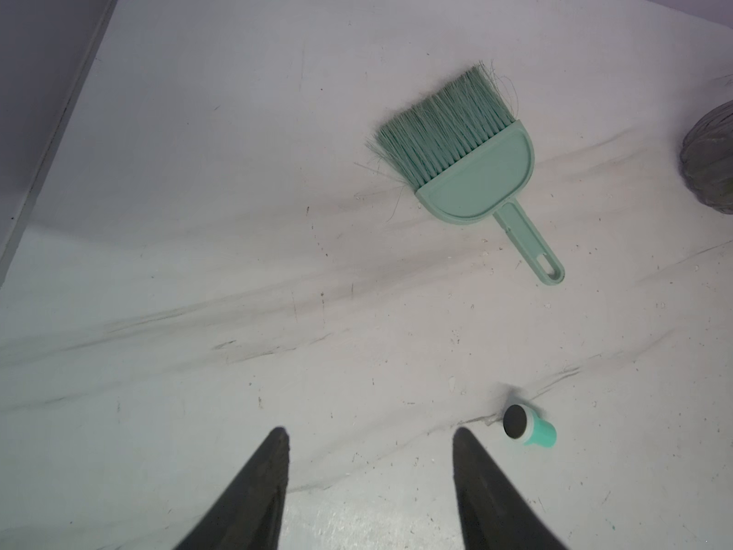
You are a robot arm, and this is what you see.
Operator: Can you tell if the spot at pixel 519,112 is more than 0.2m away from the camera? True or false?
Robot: True.
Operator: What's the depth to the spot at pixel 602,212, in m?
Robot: 0.284m, roughly.
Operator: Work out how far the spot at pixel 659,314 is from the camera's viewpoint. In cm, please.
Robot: Its depth is about 27.3cm.
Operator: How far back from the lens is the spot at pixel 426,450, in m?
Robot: The depth is 0.240m.
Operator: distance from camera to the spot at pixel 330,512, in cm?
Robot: Maybe 22.8cm.
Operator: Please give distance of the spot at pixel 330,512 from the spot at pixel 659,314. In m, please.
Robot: My estimate is 0.323m.
